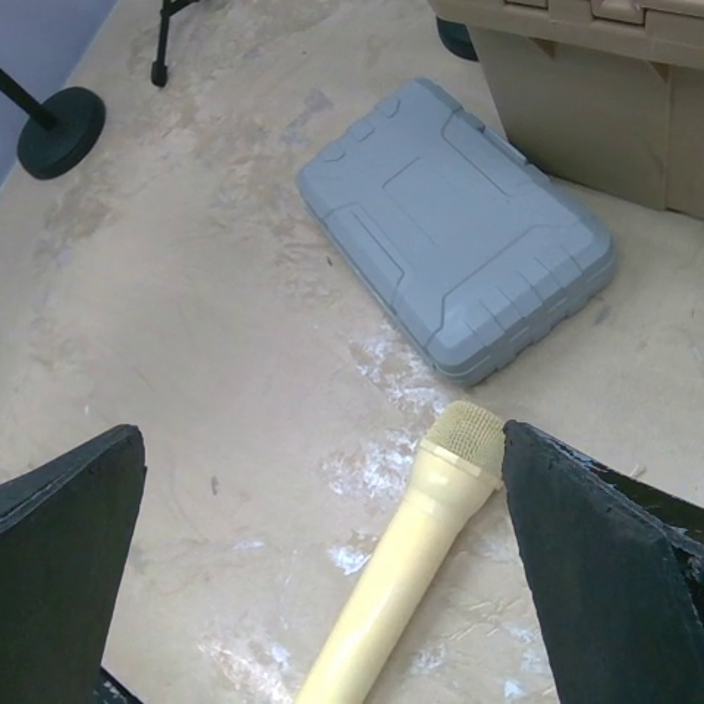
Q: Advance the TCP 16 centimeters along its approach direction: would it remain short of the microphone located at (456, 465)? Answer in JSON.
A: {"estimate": false}
